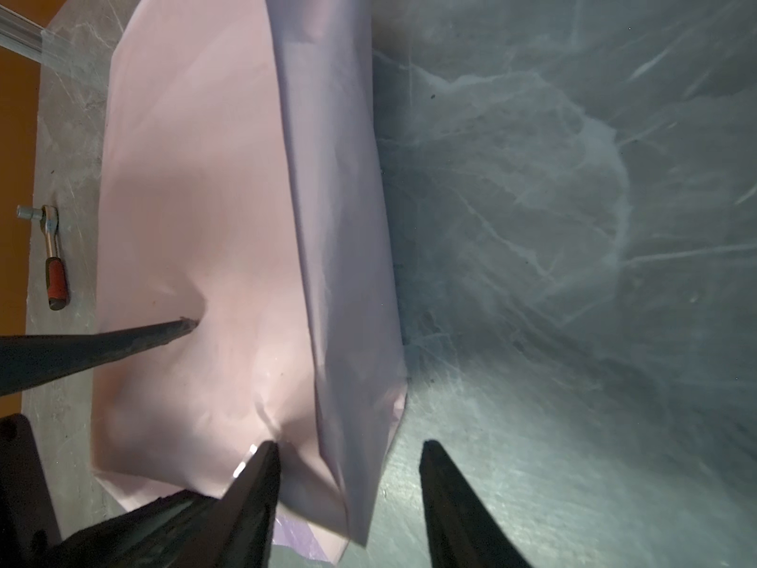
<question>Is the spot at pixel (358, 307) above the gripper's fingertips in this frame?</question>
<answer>Yes.</answer>
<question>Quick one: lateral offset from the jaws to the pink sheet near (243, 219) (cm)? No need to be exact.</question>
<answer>The lateral shift required before the jaws line up with the pink sheet near (243, 219) is 3 cm to the left.</answer>
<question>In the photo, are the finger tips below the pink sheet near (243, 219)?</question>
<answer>Yes.</answer>
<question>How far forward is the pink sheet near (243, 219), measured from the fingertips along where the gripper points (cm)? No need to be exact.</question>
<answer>In the pointing direction, the distance still to close between the jaws and the pink sheet near (243, 219) is 4 cm.</answer>
